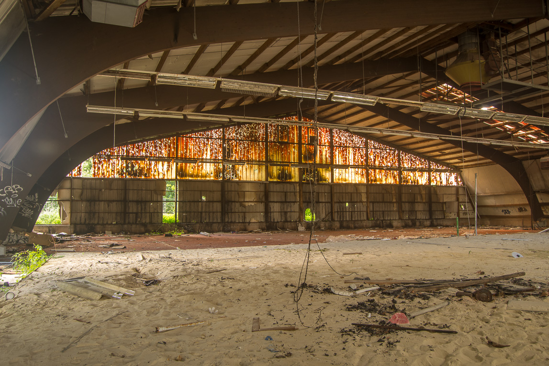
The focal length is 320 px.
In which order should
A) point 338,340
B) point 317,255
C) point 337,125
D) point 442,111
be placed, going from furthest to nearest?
point 337,125 → point 442,111 → point 317,255 → point 338,340

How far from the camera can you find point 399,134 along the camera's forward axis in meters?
13.7

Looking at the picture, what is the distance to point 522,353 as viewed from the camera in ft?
10.4

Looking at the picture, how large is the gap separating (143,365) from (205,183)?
55.3 feet

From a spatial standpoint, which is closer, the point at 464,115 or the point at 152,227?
the point at 464,115

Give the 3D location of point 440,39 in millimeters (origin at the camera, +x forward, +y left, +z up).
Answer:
(11914, -6137, 5288)

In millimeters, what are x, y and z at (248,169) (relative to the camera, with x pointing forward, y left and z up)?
(20531, 1646, 853)

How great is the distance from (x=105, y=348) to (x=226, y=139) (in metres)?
17.1

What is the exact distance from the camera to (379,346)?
136 inches

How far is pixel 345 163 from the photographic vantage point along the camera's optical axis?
2245cm

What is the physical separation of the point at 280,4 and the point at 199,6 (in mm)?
1783

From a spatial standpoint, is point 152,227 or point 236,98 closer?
point 236,98

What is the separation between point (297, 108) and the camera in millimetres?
18891

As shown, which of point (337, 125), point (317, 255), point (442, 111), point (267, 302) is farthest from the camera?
point (337, 125)

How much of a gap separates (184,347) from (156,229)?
16.2m

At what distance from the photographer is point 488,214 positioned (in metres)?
25.3

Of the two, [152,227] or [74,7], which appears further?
[152,227]

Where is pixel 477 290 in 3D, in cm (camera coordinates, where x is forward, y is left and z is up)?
(481, -304, -161)

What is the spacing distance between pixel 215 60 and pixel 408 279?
8.08 meters

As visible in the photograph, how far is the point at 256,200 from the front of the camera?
2069 centimetres

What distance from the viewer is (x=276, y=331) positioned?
3.91 m

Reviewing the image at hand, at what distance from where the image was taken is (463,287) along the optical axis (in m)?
5.40

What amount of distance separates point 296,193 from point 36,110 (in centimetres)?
1723
